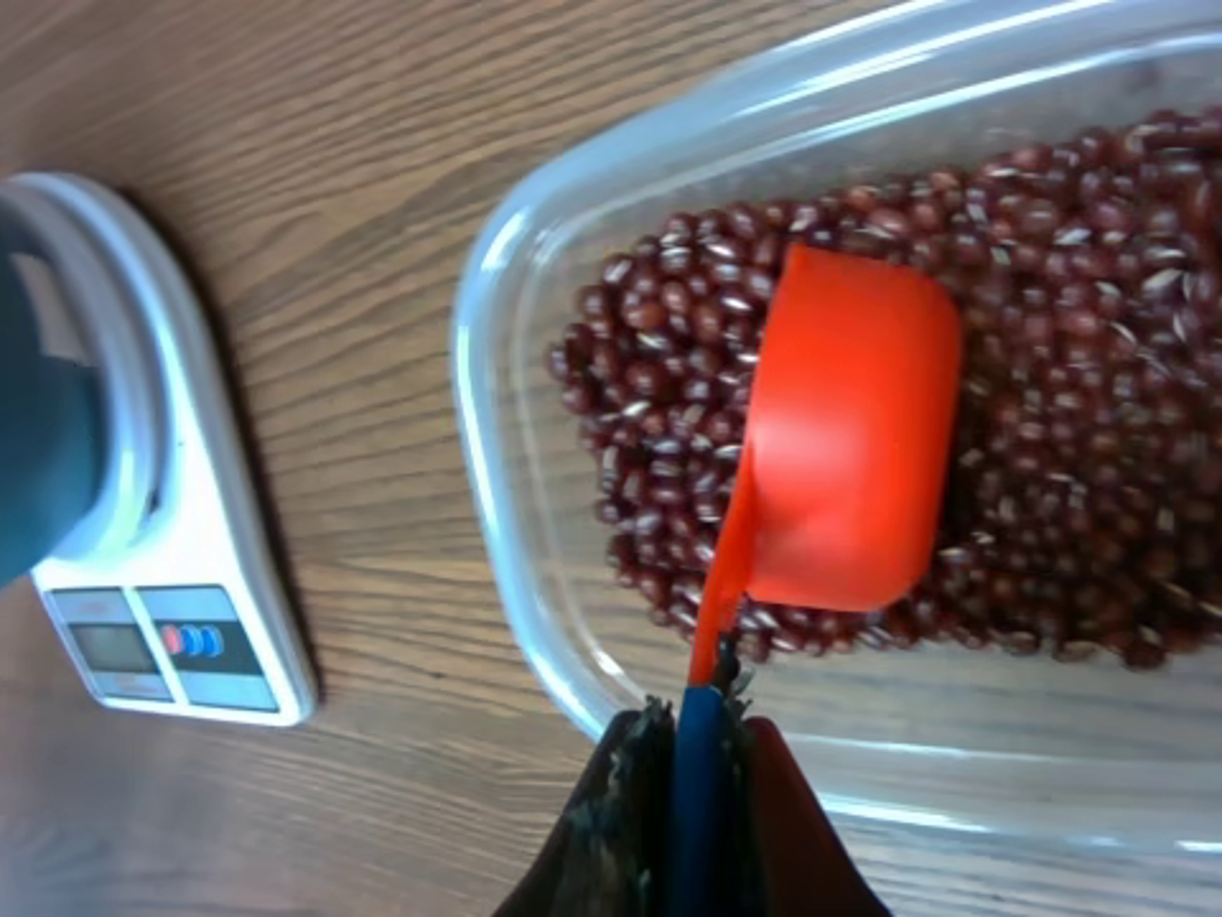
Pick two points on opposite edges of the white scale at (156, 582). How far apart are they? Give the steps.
Actual size ≈ 21.6 cm
Edges: (38, 175), (200, 717)
Size in pixels = √((200 − 38)² + (717 − 175)²) = 566 px
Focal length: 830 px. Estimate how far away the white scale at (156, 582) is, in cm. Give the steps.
Depth = focal length × actual size ÷ size in pixels = 830 × 21.6 ÷ 566 = 31.7 cm
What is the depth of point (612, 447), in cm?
16.9
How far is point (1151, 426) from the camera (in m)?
0.146
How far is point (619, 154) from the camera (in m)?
0.128
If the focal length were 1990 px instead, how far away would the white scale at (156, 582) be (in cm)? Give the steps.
Depth = focal length × actual size ÷ size in pixels = 1990 × 21.6 ÷ 566 = 75.9 cm
